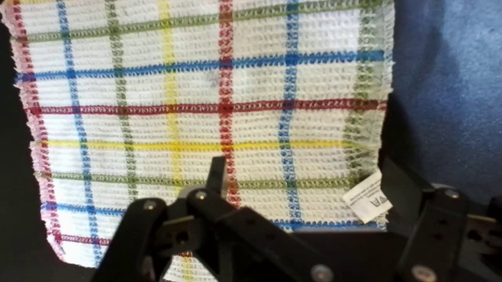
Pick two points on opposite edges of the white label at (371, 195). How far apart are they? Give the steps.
Physical span ≈ 2.5 cm
Opposite edges: (359, 182), (385, 212)
Span in pixels = √((385 - 359)² + (212 - 182)²) = 40 px
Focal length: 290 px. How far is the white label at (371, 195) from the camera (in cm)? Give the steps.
Depth = focal length · physical span / span in pixels = 290 · 2.5 / 40 = 18.1 cm
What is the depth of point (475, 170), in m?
0.17
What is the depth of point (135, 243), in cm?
8.8
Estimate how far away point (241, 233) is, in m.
0.09
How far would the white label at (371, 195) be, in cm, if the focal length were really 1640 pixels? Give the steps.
Depth = focal length · physical span / span in pixels = 1640 · 2.5 / 40 = 102.5 cm
